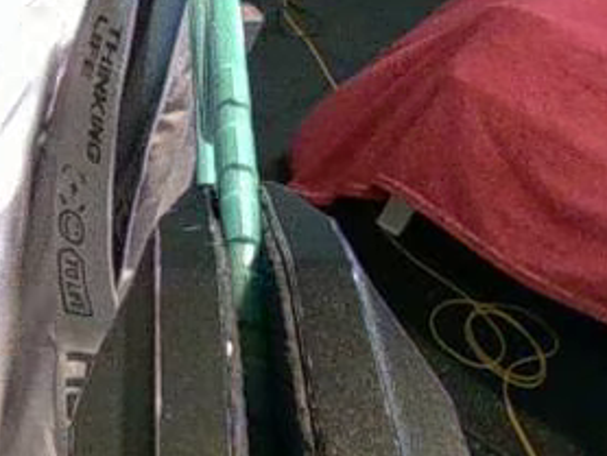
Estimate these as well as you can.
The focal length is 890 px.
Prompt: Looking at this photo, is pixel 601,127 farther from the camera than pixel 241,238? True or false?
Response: True

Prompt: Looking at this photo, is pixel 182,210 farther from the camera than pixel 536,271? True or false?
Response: False

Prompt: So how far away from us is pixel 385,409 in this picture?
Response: ~7 centimetres

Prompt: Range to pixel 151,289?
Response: ~8 centimetres

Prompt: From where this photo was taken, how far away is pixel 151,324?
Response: ~8 centimetres

